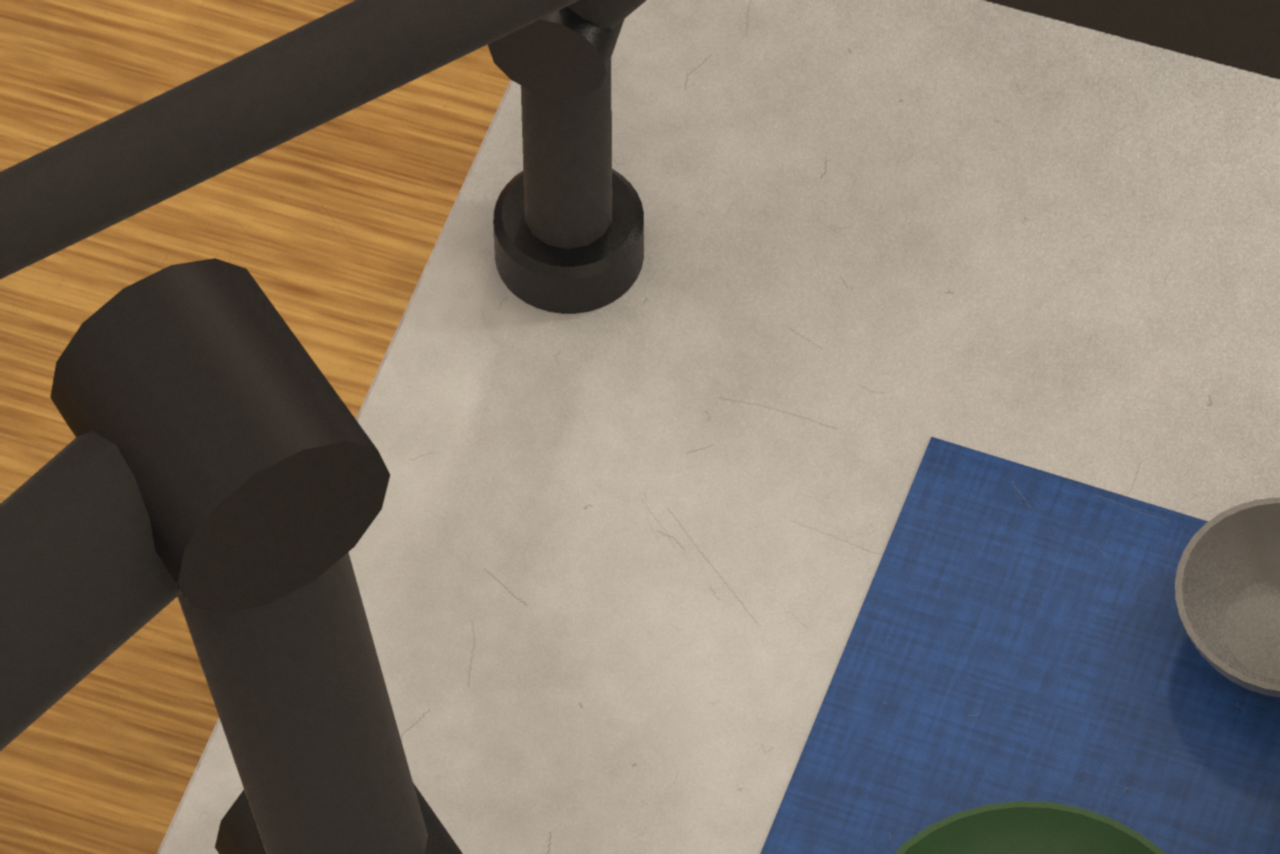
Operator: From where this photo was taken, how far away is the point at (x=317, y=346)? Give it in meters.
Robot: 3.08 metres
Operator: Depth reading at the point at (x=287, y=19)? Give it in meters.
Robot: 3.23 metres
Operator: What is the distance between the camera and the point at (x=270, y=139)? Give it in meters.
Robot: 2.02 metres
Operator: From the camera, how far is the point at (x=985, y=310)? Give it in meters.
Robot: 2.26 metres
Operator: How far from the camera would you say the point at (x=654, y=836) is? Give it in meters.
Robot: 2.11 metres
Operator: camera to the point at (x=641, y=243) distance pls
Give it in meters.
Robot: 2.25 metres
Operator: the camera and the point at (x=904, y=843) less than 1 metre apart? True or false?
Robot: False
